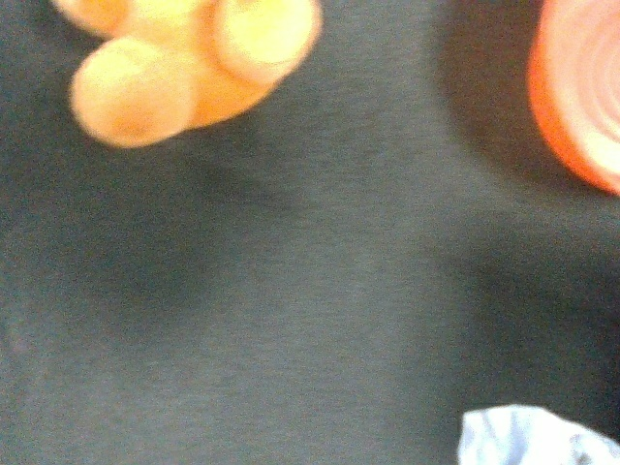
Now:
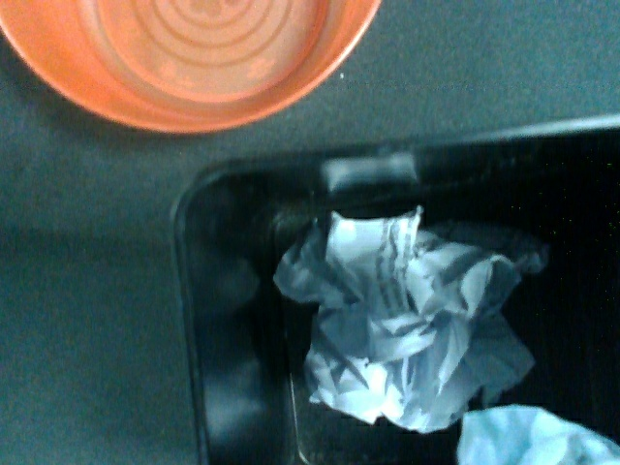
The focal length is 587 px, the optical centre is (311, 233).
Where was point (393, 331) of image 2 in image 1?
out of view
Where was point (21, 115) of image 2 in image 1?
[447, 147]
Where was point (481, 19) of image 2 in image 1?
out of view
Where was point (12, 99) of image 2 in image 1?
[442, 131]
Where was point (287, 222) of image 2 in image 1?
out of view
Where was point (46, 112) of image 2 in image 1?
[469, 150]
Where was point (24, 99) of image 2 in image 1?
[453, 134]
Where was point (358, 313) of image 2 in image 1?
out of view
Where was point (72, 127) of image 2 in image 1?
[489, 168]
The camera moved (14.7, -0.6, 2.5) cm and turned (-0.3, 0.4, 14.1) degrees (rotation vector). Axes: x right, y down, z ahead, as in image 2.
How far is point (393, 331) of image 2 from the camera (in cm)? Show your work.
Match in image 1: out of view, so can't triangulate
Depth by eye ≈ 16.6 cm
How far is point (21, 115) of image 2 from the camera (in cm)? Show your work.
Match in image 1: (447, 147)
Lens distortion: small
Without the rotation = (447, 147) rotated by (0.3, -0.4, -14.1) degrees = (417, 114)
Disparity in x = 417 - 21 = 396 px
Pixels from centre = 417 - 311 = 106 px
Depth = (focal length · move right - pixels from centre · move ahead) / disparity = (587 · 14.7 - 106 · 2.5) / 396 = (8628.9 - 265) / 396 = 8363.9 / 396 = 21.1 cm
